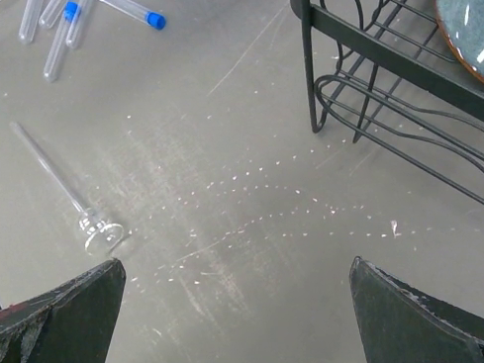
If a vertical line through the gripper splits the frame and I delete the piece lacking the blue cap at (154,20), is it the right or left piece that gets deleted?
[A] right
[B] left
A
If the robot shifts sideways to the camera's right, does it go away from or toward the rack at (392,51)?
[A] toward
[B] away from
A
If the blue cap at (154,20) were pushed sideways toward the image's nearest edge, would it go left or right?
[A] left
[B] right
A
